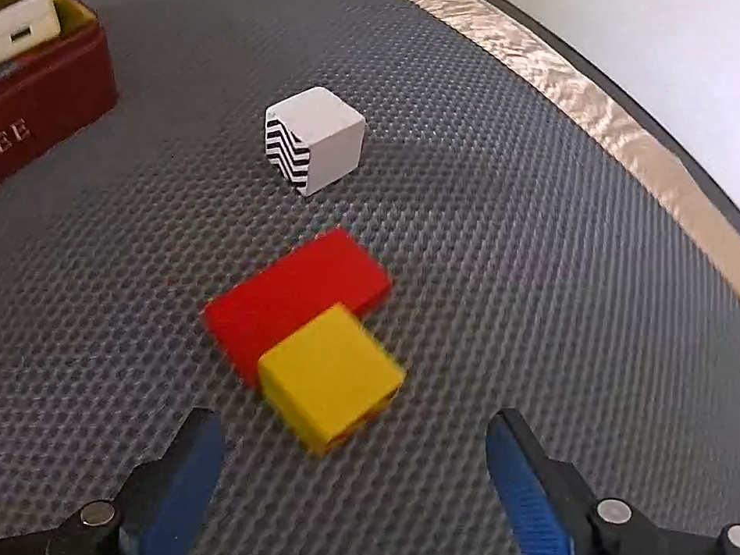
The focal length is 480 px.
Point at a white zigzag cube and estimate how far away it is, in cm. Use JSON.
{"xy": [316, 140], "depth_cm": 19.0}
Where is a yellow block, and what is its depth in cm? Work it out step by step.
Position in the image: (332, 375)
Edge pixels: (293, 332), (364, 422)
Apparent size = √((364 − 293)² + (422 − 332)²) = 115 px
True size ≈ 3.4 cm
Depth = focal length × true size / apparent size = 480 × 3.4 / 115 = 14.2 cm
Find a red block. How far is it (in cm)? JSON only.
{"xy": [297, 293], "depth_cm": 16.7}
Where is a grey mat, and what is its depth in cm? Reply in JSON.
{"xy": [437, 542], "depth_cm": 14.8}
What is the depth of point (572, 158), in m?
0.248
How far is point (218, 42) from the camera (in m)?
0.267
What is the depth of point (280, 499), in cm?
15.0
